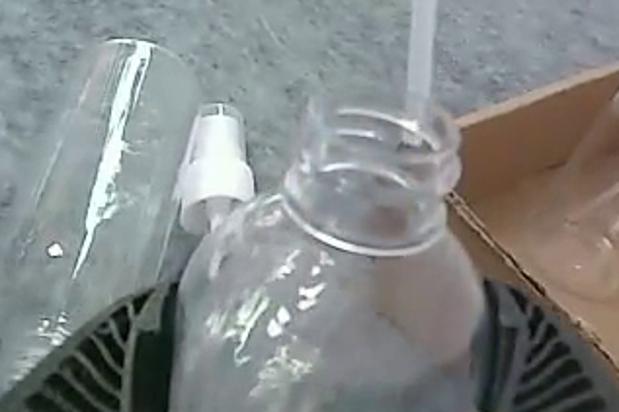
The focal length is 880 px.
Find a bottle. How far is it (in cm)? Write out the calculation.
Location: (332, 305)
Edge pixels: (179, 334), (473, 376)
Size in pixels = sqrt((473 - 179)**2 + (376 - 334)**2) = 297 px
True size ~ 4.1 cm
Distance = focal length * true size / size in pixels = 880 * 4.1 / 297 = 12.1 cm
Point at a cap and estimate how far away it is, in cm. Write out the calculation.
Location: (215, 182)
Edge pixels: (182, 168), (250, 168)
Size in pixels = 250 - 182 = 68 px
True size ~ 2.2 cm
Distance = focal length * true size / size in pixels = 880 * 2.2 / 68 = 28.5 cm
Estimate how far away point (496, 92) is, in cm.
38.2
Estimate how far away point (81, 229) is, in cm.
25.3
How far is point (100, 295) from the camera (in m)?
0.24
